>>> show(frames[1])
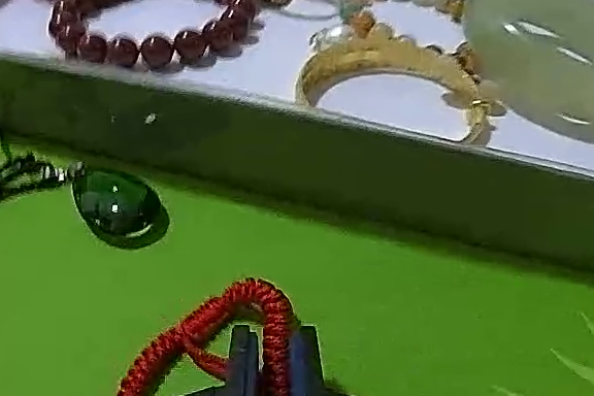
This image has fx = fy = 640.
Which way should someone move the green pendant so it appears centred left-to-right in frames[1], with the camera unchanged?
right
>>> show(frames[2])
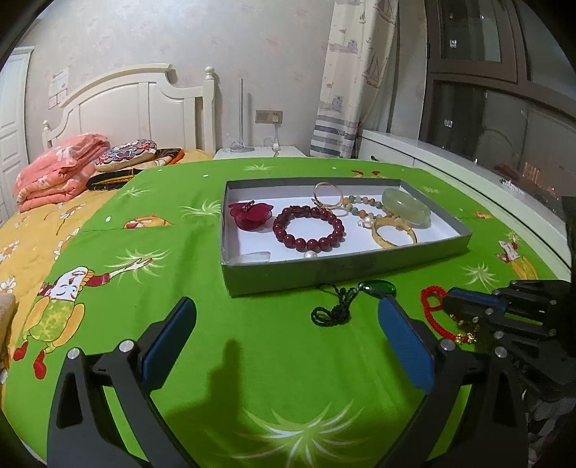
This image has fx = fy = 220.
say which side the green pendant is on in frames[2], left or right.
right
